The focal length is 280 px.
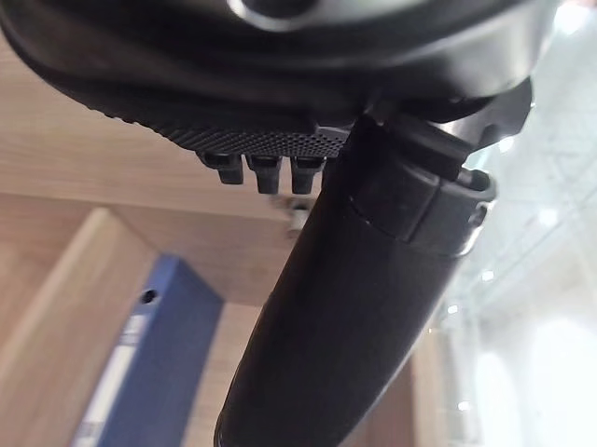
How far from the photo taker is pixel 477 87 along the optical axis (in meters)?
0.046

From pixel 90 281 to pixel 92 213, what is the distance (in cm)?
8.9

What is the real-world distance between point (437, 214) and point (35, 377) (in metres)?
0.453

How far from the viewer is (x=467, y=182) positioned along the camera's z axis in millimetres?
51

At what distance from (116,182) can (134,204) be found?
36 mm

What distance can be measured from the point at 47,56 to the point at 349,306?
0.063 metres

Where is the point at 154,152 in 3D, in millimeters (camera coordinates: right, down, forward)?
(-154, -86, 279)

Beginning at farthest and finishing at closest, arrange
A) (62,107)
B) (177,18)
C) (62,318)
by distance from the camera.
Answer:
(62,318) → (62,107) → (177,18)

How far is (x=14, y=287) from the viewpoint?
1.915 feet

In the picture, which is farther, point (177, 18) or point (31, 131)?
point (31, 131)

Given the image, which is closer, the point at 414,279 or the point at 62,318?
the point at 414,279

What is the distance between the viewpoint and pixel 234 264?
17.87 inches

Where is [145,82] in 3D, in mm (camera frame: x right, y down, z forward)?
(-25, -24, 43)

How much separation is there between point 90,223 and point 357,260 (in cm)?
41.8

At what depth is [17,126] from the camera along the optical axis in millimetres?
289

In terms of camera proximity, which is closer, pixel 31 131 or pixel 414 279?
pixel 414 279

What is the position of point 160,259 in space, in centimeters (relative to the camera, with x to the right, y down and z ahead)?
(-24.1, 3.4, 45.8)

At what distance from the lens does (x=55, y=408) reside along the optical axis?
13.29 inches

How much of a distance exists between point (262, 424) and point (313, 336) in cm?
2.9

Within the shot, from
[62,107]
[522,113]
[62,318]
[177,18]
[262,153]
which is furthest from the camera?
[62,318]

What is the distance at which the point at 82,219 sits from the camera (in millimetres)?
396

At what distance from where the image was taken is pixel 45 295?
1.031ft

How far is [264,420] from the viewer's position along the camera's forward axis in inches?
2.61
